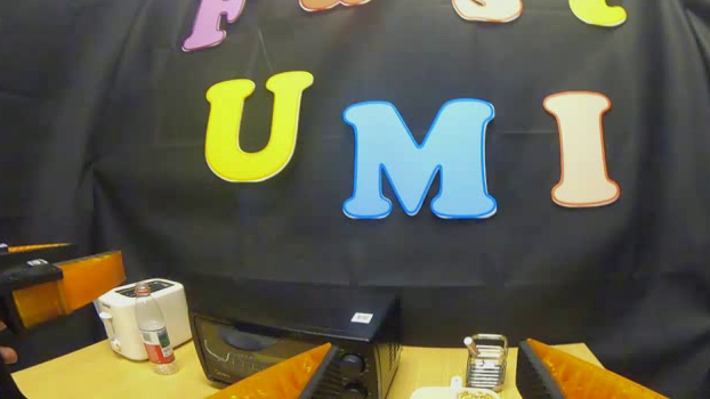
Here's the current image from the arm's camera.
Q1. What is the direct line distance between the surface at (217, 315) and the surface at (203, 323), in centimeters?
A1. Approx. 3.6 cm

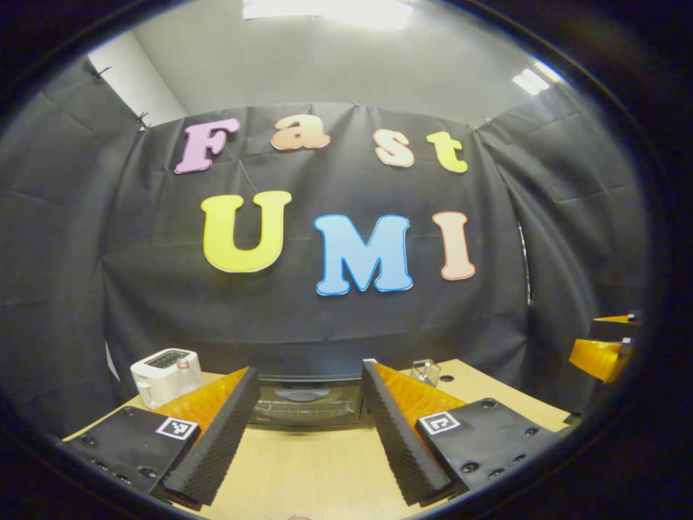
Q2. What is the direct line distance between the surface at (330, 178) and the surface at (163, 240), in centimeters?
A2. Approx. 73.7 cm

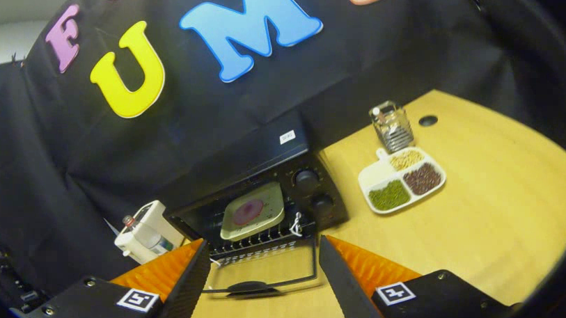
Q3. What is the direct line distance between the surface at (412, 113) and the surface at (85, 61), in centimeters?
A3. Approx. 117.2 cm

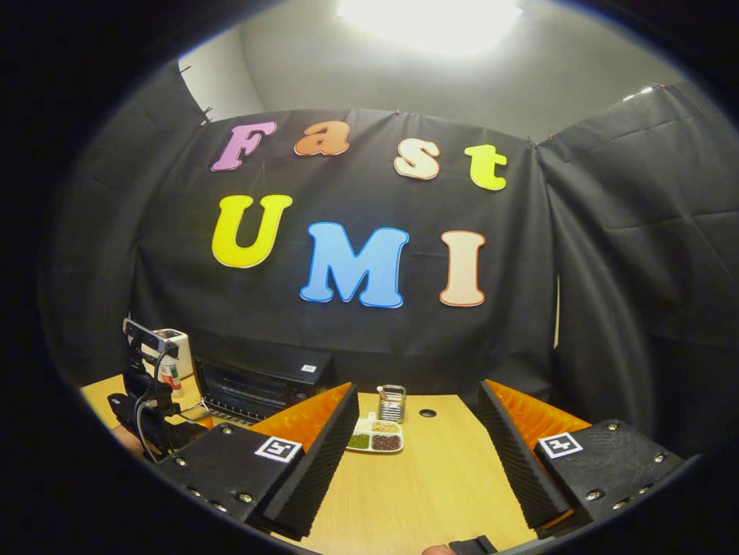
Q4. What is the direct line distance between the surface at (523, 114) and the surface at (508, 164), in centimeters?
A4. Approx. 60.9 cm

